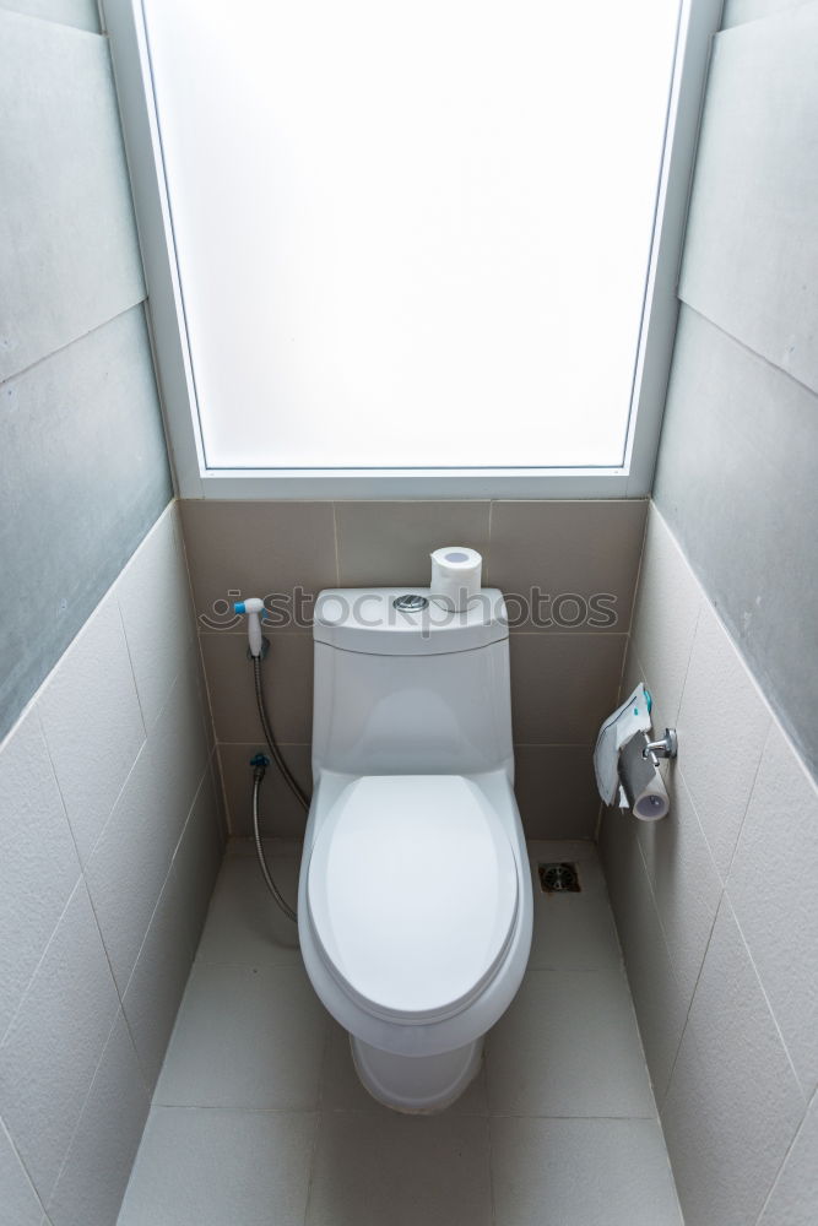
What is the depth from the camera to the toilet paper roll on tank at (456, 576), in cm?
160.3
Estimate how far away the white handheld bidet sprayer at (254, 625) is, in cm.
171.0
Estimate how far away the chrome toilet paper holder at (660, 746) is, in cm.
142.0
